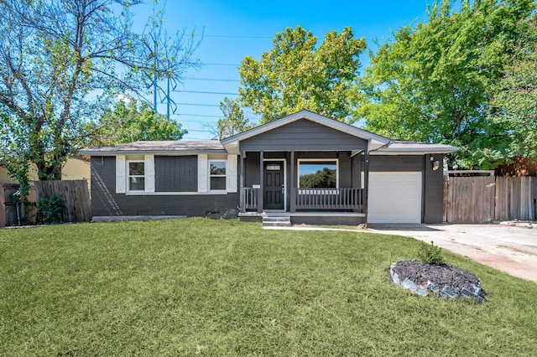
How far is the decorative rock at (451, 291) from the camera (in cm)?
299.0
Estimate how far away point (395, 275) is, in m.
3.459
